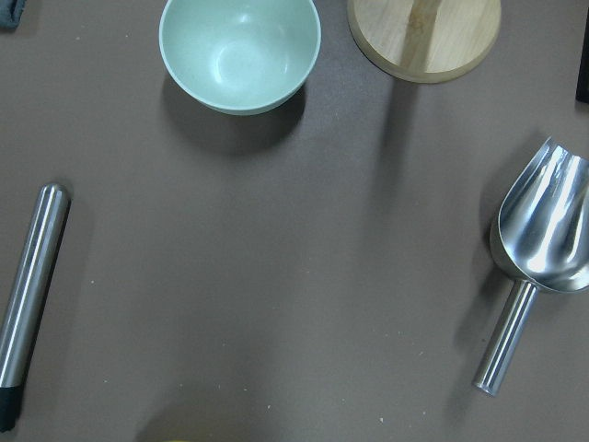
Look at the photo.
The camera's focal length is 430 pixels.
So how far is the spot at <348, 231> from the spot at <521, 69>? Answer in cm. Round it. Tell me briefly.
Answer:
Approximately 23 centimetres.
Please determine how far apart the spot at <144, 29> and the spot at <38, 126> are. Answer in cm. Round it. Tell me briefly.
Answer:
Approximately 14 centimetres.
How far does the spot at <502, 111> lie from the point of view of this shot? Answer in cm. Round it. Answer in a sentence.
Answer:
It's about 41 centimetres away.
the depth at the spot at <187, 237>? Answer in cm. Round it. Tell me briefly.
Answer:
Roughly 38 centimetres from the viewpoint.
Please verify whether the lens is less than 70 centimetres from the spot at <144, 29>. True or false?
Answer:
True.
